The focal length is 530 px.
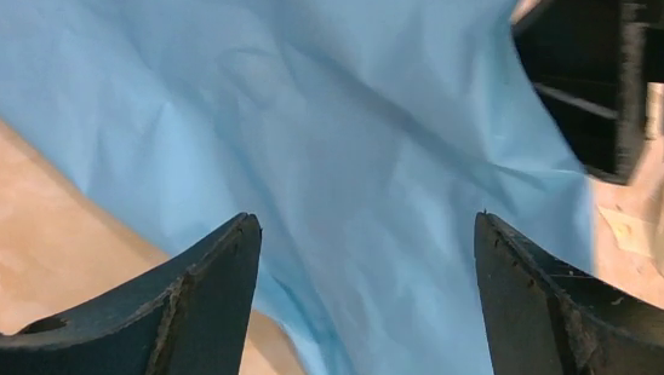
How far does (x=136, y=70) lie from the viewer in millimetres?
238

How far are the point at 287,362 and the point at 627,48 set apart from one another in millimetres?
213

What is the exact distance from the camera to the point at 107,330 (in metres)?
0.074

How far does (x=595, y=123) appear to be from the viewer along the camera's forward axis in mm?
157

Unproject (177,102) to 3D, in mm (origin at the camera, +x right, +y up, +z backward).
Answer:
(-69, 38, -236)

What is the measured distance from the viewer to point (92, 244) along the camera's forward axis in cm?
26.7

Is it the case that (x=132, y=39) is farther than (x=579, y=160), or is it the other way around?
(x=132, y=39)

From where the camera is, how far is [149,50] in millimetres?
234

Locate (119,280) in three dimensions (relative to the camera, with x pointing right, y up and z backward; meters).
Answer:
(-0.104, -0.045, -0.265)

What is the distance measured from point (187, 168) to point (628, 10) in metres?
0.184

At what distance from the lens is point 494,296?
12.2cm

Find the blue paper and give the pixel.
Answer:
(327, 88)

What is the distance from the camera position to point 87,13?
23.8 centimetres

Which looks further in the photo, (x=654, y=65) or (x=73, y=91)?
(x=73, y=91)

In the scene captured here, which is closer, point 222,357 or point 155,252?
point 222,357

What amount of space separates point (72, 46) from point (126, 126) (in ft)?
0.144

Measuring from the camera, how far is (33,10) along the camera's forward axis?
23.8cm
